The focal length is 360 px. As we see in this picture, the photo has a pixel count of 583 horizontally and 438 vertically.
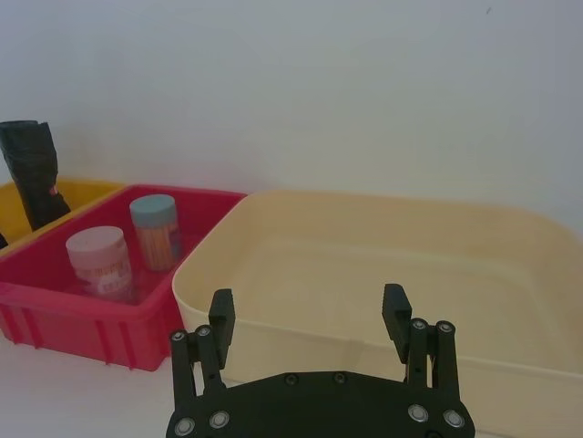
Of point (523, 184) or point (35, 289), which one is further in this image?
point (523, 184)

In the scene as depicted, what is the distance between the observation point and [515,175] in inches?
14.27

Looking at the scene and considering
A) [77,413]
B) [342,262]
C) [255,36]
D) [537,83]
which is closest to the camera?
[77,413]

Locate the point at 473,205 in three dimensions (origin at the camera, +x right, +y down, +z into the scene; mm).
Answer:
(201, -15, 389)

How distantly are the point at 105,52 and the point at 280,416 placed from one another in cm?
45.9

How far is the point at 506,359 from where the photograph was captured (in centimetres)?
28.9

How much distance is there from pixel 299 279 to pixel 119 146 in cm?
31.4

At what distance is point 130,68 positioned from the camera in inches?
16.63

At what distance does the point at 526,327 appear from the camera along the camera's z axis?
1.045 ft

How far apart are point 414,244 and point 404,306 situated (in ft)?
0.89

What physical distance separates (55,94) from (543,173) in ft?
1.95

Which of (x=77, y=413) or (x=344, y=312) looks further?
(x=344, y=312)

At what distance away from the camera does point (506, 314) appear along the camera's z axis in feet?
1.09

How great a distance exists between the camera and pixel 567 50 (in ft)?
0.95

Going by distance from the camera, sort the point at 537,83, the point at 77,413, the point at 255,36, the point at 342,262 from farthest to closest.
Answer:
the point at 342,262 > the point at 255,36 > the point at 537,83 > the point at 77,413

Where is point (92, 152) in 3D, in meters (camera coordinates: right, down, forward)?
(-0.283, -0.096, 0.514)

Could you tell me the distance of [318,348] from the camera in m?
0.21

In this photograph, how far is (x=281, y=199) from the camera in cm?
43.9

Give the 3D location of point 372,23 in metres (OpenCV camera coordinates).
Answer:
(0.074, -0.175, 0.319)

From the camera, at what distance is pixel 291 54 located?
1.172 feet

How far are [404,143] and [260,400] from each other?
1.085ft

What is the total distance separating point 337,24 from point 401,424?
329 millimetres

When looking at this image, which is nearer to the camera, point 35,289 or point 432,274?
point 35,289
